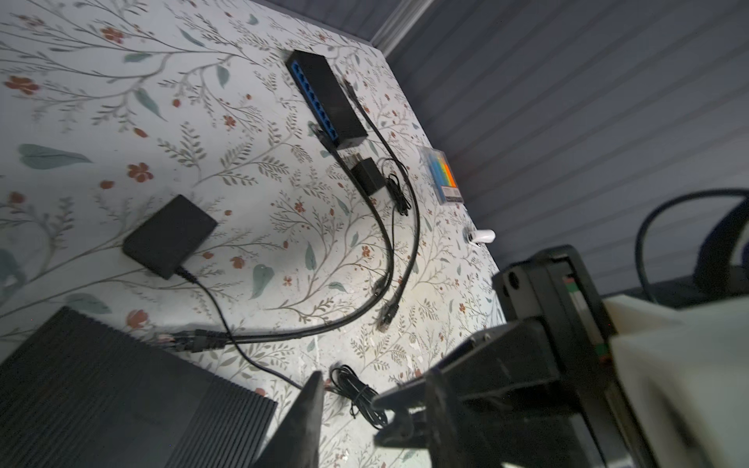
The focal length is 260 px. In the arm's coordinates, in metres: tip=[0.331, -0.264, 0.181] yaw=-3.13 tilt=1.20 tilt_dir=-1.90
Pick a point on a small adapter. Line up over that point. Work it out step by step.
Small adapter: pixel (167, 238)
Where the gripper would land: (240, 408)
Error right in the picture: about -0.079 m
Error up in the picture: about 0.096 m
Picture right, in the arm's axes = (cos(yaw), sin(yaw)) = (cos(-3.13), sin(-3.13)) = (-1.000, -0.012)
Picture up, in the arm's axes = (-sin(yaw), cos(yaw)) = (0.012, -1.000)
Move = error right * picture right + error up * picture up = -0.079 * (-1.000, -0.012) + 0.096 * (0.012, -1.000) = (0.080, -0.095) m
Target = tip + move = (0.331, -0.264) + (0.080, -0.095) = (0.411, -0.359) m
Length of the move = sqrt(0.080^2 + (-0.095)^2) = 0.124 m
Already lined up (within 0.02 m)? 0.124 >= 0.02, so no
